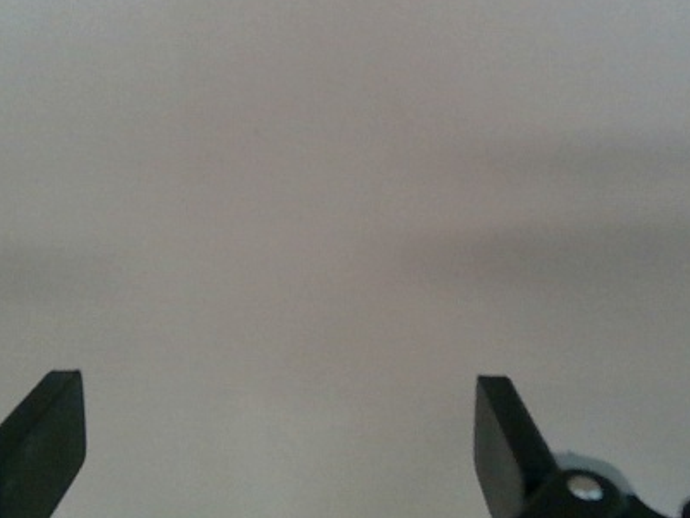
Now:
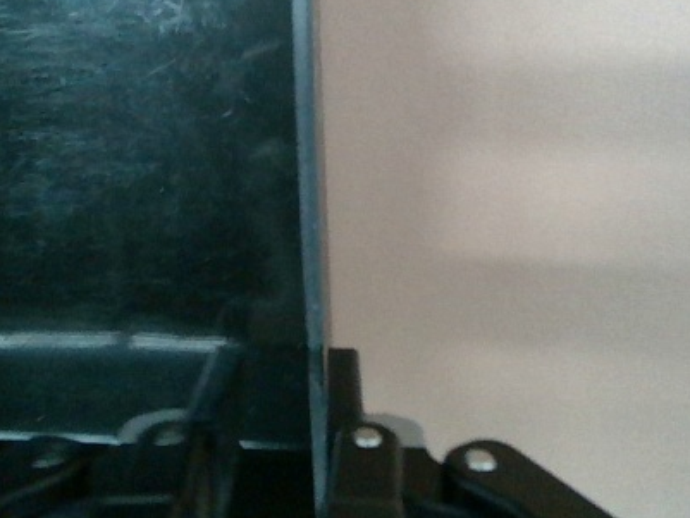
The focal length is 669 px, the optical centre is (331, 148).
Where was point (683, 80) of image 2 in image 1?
[522, 1]
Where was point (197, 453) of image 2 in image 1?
on the gripper
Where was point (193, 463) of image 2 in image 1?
on the gripper
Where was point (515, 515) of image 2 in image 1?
on the gripper
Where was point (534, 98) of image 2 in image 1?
[454, 14]
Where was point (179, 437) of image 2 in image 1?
on the gripper
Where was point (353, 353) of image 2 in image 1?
on the gripper
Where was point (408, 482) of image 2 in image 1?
on the gripper
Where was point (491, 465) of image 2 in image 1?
on the gripper
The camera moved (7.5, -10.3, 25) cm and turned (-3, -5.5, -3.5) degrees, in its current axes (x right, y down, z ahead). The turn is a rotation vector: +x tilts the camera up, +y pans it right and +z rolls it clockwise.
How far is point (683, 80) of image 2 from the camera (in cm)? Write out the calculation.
In image 1: (522, 1)
Lens distortion: small
Corrected for the turn = (522, 1) rotated by (3, 5.5, 3.5) degrees = (607, -27)
Disparity in y = -27 − 80 = -107 px
Pixels from centre = -27 − 148 = -175 px
Depth = (focal length × move down − pixels from centre × move ahead) ÷ disparity = (669 × (-10.3) − (-175) × 25) ÷ (-107) = (-6890.7 − (-4375)) ÷ (-107) = -2515.7 ÷ (-107) = 23.5 cm
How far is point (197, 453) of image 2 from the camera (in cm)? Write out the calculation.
In image 1: it moves with the camera, so can't triangulate
Estimated depth ≈ 11.6 cm
